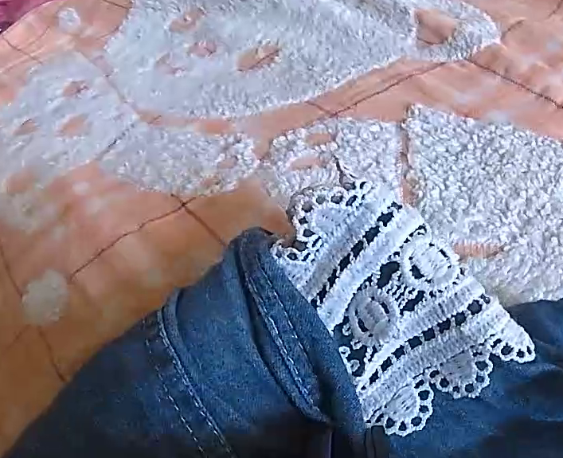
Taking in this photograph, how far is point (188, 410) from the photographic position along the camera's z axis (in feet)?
0.338

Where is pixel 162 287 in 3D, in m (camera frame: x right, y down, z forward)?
(-0.043, 0.020, 0.172)

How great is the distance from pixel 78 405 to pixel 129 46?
0.270 meters

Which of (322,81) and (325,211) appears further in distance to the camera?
(322,81)

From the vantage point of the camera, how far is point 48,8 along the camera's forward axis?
0.378 meters

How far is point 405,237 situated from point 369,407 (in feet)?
0.136

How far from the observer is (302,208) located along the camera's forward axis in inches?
4.82

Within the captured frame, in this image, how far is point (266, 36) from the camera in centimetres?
27.9

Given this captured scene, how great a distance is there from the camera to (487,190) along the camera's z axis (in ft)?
0.575

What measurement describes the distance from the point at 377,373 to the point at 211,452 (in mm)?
43

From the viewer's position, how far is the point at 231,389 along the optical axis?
0.341 ft

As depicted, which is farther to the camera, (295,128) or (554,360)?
(295,128)

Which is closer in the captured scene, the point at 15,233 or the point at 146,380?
the point at 146,380

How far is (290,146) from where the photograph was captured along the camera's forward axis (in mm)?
209

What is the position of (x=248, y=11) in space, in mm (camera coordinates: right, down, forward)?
(-24, -142, 296)

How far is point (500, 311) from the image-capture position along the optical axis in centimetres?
10.4
